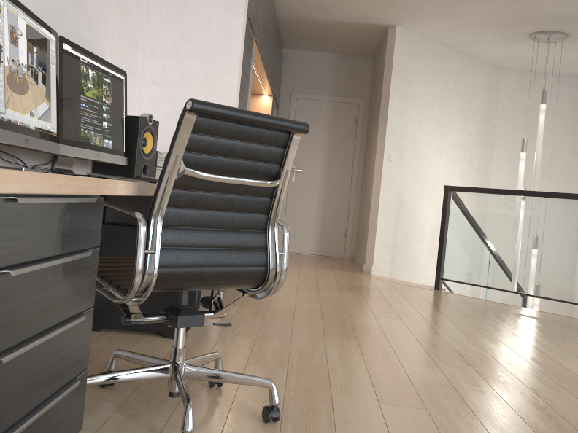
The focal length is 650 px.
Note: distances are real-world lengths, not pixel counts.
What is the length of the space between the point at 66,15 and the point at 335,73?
19.9ft

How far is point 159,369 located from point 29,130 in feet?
2.94

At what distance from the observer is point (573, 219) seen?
527 centimetres

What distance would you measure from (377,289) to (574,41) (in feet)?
11.7

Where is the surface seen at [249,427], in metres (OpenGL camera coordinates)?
(-0.12, -0.68, -2.09)

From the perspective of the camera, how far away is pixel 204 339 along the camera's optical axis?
3.25 meters

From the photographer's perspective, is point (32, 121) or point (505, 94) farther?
point (505, 94)

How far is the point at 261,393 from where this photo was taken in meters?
2.46

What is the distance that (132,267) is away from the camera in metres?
2.19

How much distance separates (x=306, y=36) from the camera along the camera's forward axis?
25.5 feet

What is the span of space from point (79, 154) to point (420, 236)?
5.47m

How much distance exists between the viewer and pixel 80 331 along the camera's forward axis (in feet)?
5.10

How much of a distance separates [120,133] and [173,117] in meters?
0.95

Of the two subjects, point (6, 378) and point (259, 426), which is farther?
point (259, 426)

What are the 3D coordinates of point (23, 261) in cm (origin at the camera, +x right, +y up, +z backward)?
(-49, -8, -120)

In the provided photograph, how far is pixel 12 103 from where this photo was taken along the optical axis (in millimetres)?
1983

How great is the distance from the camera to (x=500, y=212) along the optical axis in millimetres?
5746

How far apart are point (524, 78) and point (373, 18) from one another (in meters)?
2.81

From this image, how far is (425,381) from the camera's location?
2.84 m

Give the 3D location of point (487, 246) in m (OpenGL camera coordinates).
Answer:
(1.79, -0.27, -5.82)

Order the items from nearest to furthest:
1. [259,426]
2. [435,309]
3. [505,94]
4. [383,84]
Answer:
[259,426] → [435,309] → [383,84] → [505,94]

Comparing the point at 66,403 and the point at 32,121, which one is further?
the point at 32,121

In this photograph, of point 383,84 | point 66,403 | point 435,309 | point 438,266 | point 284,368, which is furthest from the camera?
point 383,84
